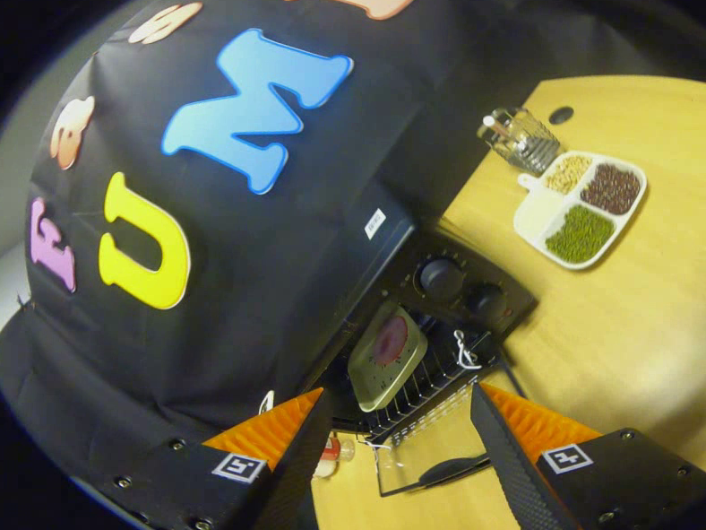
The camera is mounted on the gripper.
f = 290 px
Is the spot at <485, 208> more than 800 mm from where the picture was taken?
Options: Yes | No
No
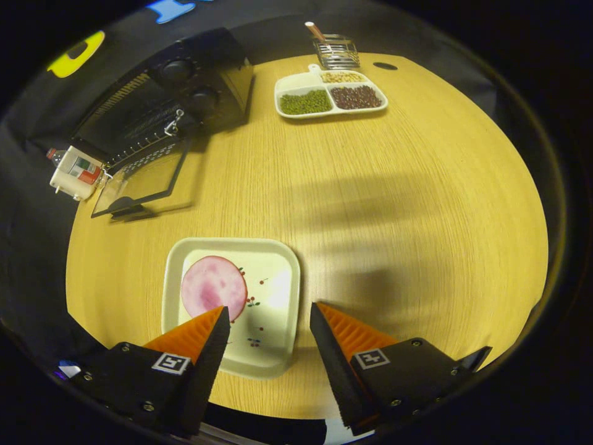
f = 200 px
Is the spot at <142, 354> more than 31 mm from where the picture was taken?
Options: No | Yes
Yes
